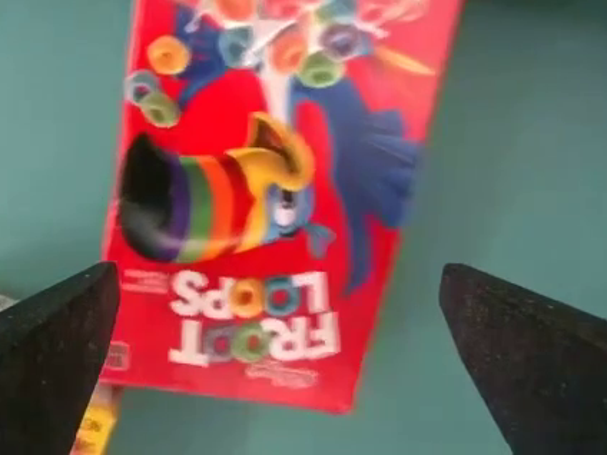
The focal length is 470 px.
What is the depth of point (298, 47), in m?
0.107
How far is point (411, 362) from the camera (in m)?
0.168
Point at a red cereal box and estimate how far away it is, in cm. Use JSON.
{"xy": [291, 35], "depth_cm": 10.6}
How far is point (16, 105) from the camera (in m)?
0.146
